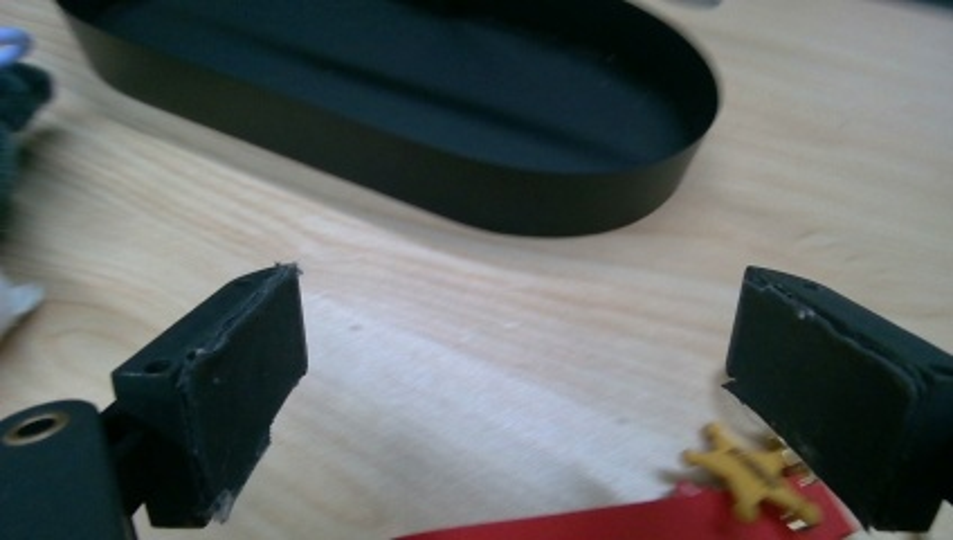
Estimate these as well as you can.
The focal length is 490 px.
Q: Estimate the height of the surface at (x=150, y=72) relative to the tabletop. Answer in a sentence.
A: It's 0.018 metres up.
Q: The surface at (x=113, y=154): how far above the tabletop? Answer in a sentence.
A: Its height is 0.000 metres.
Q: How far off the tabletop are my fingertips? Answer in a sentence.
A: I'd estimate 0.034 metres.
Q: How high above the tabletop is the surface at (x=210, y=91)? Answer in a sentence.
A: Its height is 0.019 metres.
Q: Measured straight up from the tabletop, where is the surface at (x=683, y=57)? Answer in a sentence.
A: It's 0.025 metres up.
